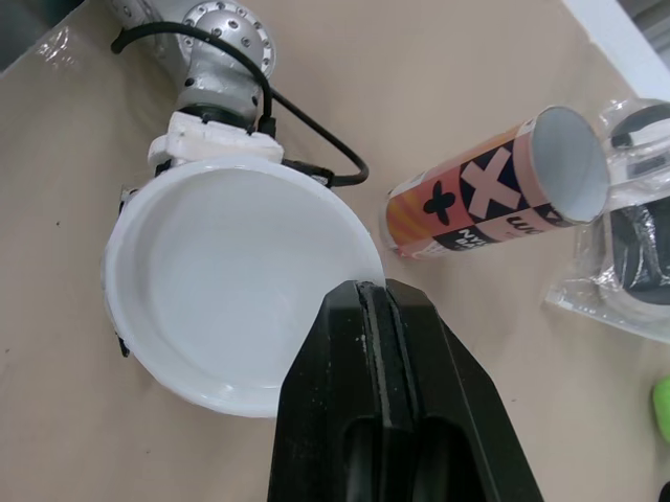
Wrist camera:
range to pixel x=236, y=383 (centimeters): 11.0
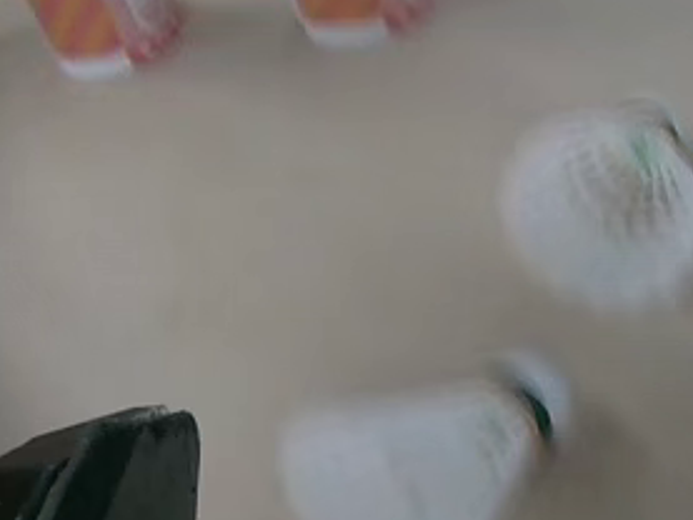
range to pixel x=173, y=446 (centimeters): 9.3
